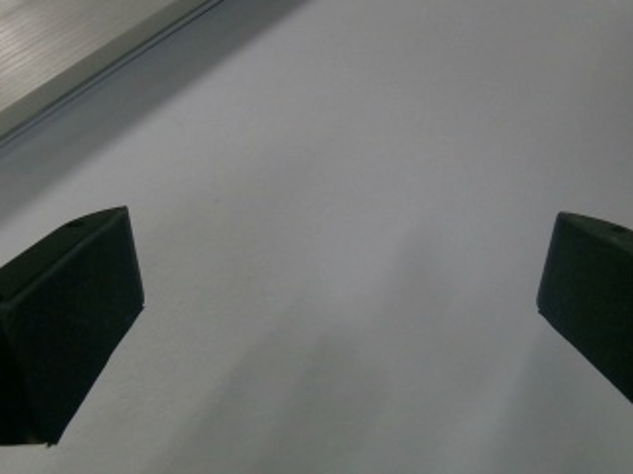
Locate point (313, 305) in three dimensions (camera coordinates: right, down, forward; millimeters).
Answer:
(-1, 23, 147)

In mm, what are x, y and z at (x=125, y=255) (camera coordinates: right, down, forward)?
(-40, 4, 89)

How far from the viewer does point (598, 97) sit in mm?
196

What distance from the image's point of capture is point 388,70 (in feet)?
0.69

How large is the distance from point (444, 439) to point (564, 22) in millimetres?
220

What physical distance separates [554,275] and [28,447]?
150 mm

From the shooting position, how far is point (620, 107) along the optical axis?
0.634 feet

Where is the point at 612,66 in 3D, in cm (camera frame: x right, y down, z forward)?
(14.3, -8.3, 20.8)

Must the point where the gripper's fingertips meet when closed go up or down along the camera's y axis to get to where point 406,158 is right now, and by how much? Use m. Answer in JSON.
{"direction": "up", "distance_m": 0.035}

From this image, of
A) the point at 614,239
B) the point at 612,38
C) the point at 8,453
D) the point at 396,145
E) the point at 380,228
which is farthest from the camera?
the point at 612,38

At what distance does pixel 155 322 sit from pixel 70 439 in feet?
0.14

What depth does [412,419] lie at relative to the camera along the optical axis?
128mm

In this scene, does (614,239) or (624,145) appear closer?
(614,239)

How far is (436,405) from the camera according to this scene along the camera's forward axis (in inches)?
5.10

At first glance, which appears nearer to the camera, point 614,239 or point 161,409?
point 614,239

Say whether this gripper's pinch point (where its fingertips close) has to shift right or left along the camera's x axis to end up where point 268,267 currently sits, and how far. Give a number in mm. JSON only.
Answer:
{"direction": "left", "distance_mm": 26}

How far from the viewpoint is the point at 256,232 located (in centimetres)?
16.4

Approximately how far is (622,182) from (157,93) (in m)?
0.21

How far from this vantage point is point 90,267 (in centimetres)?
7.7

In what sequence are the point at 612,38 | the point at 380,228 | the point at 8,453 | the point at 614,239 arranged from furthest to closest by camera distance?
the point at 612,38
the point at 380,228
the point at 8,453
the point at 614,239

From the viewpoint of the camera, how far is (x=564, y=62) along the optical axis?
0.21 meters

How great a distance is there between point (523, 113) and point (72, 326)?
0.19 m

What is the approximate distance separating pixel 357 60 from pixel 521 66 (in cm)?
8.0

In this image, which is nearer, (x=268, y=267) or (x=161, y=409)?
(x=161, y=409)

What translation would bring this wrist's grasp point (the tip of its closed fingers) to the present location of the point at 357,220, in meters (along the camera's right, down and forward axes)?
(0.007, -0.008, 0.053)

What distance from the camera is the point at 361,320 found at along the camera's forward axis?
0.14 metres

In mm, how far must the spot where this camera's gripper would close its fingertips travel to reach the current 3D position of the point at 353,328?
42
